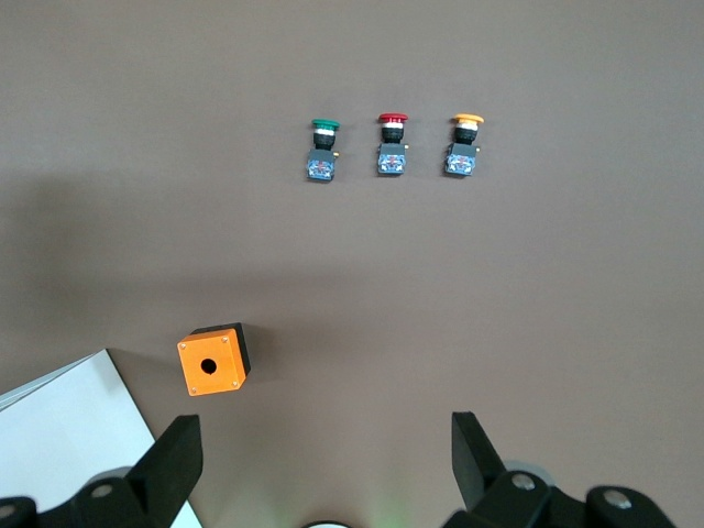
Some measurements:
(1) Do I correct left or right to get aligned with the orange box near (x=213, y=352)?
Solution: left
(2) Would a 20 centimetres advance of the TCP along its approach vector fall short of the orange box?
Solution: Yes.
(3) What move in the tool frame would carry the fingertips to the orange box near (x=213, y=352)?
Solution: Left by 17.4 centimetres, down by 10.4 centimetres, forward by 39.9 centimetres.
